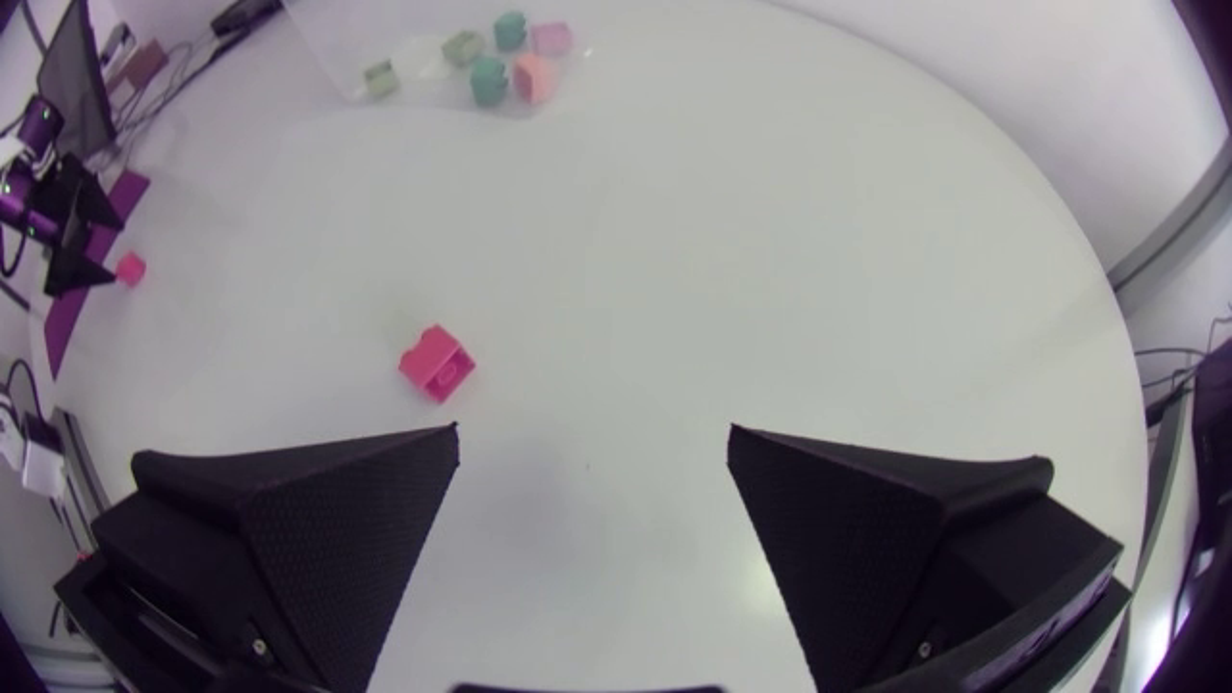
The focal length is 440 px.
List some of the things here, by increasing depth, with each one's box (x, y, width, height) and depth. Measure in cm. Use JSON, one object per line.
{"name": "pink plastic block", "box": [398, 325, 77, 77], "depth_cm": 20.7}
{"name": "teal plastic block", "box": [495, 12, 32, 40], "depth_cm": 25.8}
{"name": "light green block", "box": [443, 31, 42, 36], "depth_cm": 27.8}
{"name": "clear plastic container", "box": [283, 0, 304, 116], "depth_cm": 28.8}
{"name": "pink plastic block", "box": [529, 21, 45, 37], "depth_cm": 29.0}
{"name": "pink plastic block", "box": [514, 52, 42, 52], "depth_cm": 30.5}
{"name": "teal plastic block", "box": [470, 56, 38, 52], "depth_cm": 30.7}
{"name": "light green block", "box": [364, 60, 36, 38], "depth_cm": 32.4}

